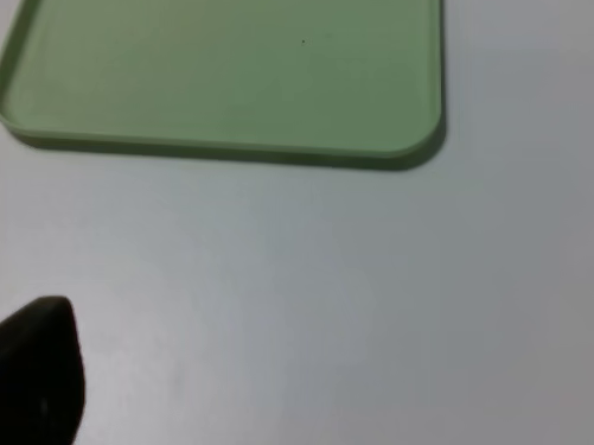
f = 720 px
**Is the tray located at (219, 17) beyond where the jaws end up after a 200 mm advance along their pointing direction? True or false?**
True.

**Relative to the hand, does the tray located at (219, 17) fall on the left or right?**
left

